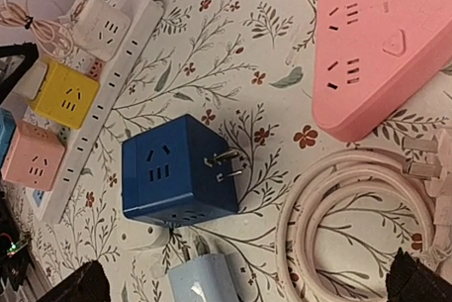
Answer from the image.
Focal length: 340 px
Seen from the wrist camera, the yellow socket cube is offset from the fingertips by 0.192 meters to the left.
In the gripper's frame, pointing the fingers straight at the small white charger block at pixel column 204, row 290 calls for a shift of 0.026 meters to the left and 0.101 meters down.
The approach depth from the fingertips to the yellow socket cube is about 0.243 meters.
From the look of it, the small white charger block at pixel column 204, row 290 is 0.195 meters from the camera.
